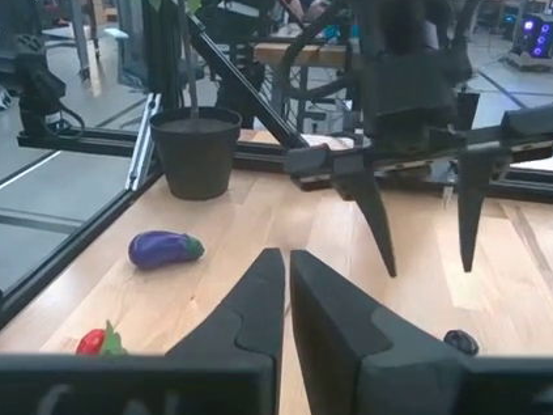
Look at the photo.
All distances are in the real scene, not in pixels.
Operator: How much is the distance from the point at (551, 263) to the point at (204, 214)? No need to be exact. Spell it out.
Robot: Thirty-nine centimetres
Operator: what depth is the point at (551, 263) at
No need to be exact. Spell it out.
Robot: Forty-six centimetres
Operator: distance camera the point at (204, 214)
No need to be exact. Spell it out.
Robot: Fifty-three centimetres
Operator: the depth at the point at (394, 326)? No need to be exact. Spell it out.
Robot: Seven centimetres
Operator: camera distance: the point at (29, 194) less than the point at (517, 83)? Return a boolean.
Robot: True
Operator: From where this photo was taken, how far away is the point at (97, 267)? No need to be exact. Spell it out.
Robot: Forty-two centimetres
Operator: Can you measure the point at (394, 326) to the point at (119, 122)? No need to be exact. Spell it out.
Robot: Three hundred forty-three centimetres
